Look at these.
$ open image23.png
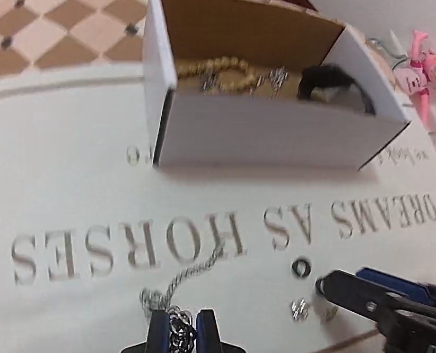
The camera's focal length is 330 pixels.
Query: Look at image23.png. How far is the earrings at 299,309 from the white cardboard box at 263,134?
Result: 4.4 in
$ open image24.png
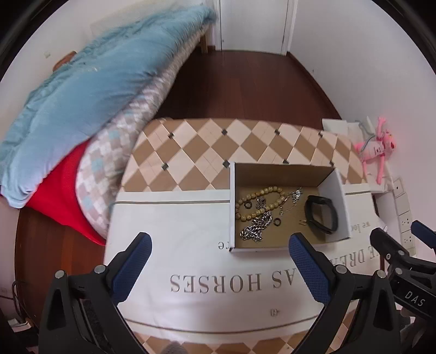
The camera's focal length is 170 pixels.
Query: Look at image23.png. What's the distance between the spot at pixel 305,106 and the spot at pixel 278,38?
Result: 5.0 in
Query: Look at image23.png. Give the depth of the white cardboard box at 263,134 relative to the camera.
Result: 8.0 in
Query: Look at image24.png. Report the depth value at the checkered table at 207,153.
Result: 13.1 in
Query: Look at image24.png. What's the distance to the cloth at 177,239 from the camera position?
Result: 10.2 in
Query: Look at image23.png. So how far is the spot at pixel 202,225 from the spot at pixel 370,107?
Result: 6.4 in
